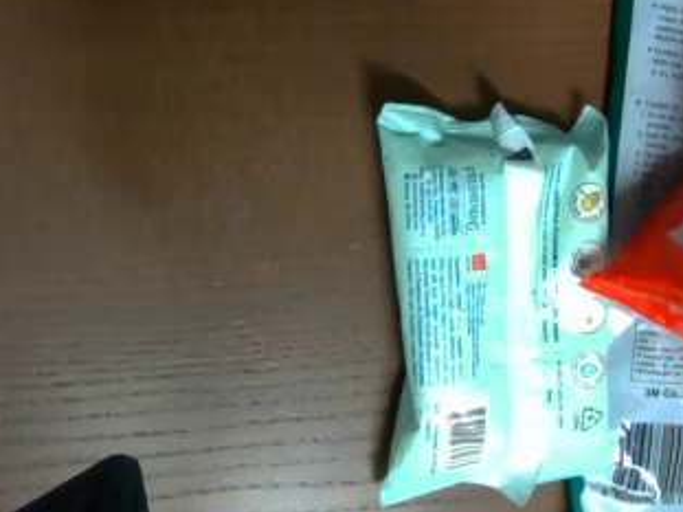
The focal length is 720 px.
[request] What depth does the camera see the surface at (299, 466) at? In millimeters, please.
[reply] 245
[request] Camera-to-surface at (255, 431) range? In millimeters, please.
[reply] 241
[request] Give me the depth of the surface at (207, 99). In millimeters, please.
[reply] 226
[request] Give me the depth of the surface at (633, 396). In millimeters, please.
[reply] 247
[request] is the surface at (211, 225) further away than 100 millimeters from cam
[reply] Yes
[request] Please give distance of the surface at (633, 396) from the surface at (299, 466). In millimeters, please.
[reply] 121
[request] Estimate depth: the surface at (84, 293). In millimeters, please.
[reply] 227
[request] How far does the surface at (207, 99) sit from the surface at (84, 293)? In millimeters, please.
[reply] 70
